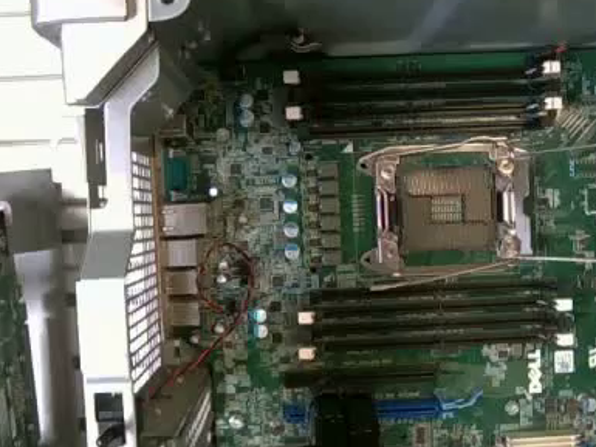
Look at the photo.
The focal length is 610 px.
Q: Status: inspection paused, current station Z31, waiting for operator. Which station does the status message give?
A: Station Z31
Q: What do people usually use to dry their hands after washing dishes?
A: A towel
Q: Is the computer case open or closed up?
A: It is open, with the circuit board inside exposed.
Q: Quick one: the spot located at (2, 367) or the CPU socket located at (446, 208), which is farther out from the camera?
A: CPU socket
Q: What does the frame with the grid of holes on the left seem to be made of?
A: It seems to be made of metal.
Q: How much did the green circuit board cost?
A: The photo doesn't show its price, so I can't tell.
Q: distance camera the motherboard located at (267, 211)
[meters]
A: 0.356
